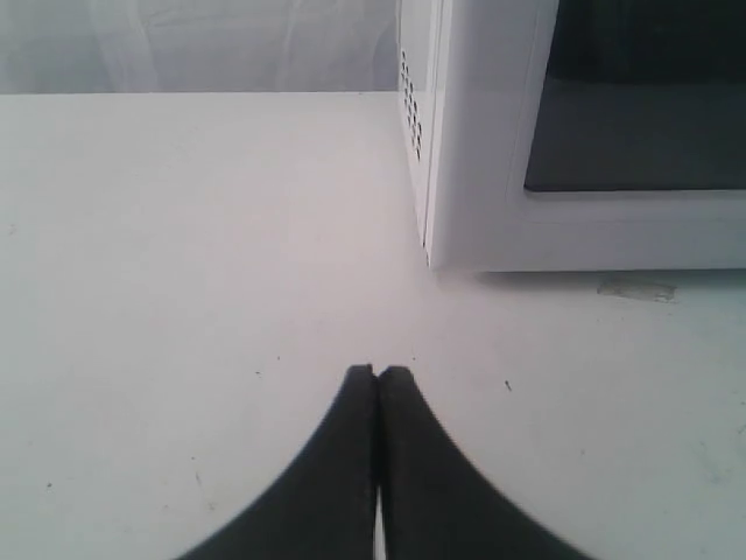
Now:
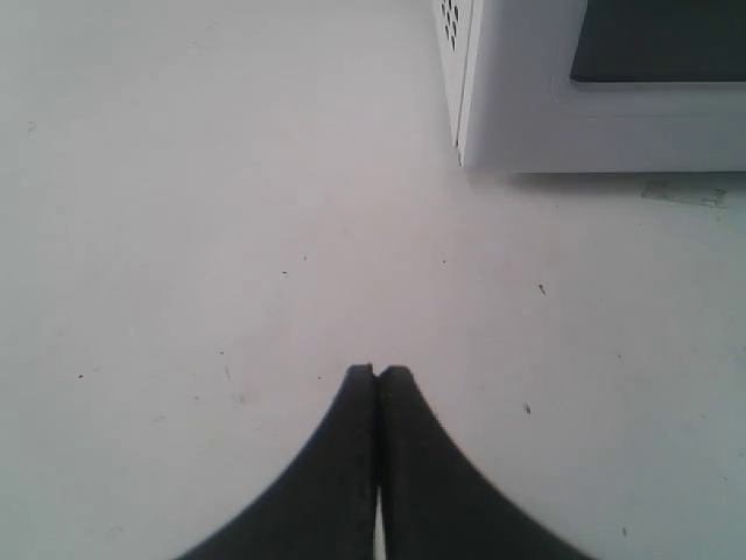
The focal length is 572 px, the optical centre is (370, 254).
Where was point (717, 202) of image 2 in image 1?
[668, 298]
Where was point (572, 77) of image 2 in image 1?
[526, 187]
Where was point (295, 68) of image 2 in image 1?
[271, 170]
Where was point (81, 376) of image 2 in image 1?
[49, 484]
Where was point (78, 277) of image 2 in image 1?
[50, 380]
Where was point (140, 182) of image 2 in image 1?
[117, 282]
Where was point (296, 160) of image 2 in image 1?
[271, 258]
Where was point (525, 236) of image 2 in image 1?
[491, 332]
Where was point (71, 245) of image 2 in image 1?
[44, 347]
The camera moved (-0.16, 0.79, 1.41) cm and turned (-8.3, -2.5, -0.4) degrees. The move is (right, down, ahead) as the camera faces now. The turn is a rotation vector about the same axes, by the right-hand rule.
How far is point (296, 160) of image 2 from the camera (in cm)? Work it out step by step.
Match in image 1: (271, 258)
Lens distortion: small
Without the rotation = (271, 258) rotated by (8.3, 2.5, 0.4) degrees = (296, 174)
Disparity in y = 174 - 160 = 14 px
Pixels from centre = 174 - 254 = -80 px
Depth = (focal length * move down - pixels from centre * move ahead) / disparity = (572 * 0.79 - (-80) * 1.41) / 14 = (451.88 - (-112.8)) / 14 = 564.68 / 14 = 40.3 cm
